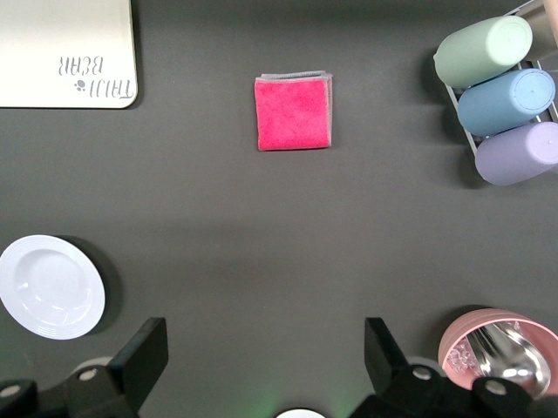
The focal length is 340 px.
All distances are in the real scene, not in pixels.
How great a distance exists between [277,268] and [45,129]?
1.620 feet

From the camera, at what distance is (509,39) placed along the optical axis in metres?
0.379

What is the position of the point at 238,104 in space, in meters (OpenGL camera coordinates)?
(-0.073, 0.178, -0.565)

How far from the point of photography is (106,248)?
2.137 ft

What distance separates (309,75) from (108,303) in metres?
0.583

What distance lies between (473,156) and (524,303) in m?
0.283

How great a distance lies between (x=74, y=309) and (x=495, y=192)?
81.4cm

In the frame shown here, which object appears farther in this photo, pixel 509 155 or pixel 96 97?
pixel 96 97

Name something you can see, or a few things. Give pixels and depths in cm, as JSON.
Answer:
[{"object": "plate", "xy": [51, 286], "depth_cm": 67.2}]

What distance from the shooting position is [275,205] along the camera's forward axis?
23.55 inches

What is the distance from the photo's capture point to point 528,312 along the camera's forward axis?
0.596m

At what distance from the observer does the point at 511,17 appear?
37.7cm

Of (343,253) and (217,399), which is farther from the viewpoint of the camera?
(217,399)

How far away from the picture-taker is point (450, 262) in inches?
23.26

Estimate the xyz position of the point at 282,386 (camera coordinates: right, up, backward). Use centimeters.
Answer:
(0.2, -35.8, -68.0)

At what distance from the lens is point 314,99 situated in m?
0.538

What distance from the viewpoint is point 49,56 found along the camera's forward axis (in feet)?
1.891

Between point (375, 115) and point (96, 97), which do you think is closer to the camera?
point (375, 115)
